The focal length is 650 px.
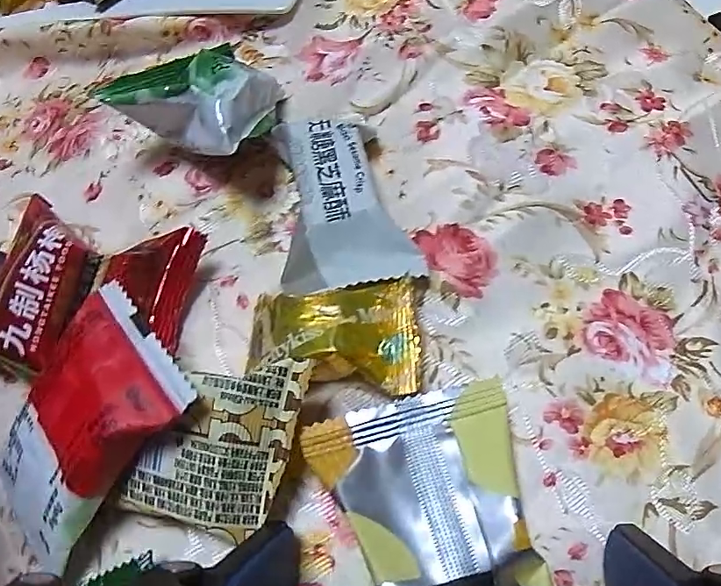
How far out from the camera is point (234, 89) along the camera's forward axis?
0.700ft

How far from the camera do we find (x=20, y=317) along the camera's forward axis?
18.4cm

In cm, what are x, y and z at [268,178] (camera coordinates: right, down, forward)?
(-3.3, -4.1, 23.3)

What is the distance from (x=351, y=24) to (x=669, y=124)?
0.444ft

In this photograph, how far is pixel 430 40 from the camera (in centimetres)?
24.8

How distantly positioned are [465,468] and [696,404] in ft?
0.250

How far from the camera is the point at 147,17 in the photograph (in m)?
0.279

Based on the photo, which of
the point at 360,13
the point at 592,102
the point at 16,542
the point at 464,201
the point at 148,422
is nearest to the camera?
the point at 148,422

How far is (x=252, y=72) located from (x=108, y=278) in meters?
0.090

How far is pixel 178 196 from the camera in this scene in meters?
0.234

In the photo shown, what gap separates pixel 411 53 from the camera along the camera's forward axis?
24.7 centimetres

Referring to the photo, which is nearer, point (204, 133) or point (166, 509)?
point (166, 509)

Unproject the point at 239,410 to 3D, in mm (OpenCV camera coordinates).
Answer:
(-30, 29, 160)

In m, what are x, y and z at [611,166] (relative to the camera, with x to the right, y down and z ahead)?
(0.086, -0.046, 0.215)

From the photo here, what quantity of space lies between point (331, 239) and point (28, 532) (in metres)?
0.124

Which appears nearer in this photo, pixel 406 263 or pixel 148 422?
pixel 148 422

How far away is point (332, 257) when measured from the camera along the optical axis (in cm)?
19.0

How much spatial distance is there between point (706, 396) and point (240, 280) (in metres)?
0.147

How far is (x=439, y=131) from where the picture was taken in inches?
9.06

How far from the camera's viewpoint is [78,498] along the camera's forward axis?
0.150m

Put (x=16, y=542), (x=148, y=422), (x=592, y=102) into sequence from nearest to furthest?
(x=148, y=422) → (x=16, y=542) → (x=592, y=102)

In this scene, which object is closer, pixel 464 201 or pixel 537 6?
pixel 464 201

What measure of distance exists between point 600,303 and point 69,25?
10.71 inches
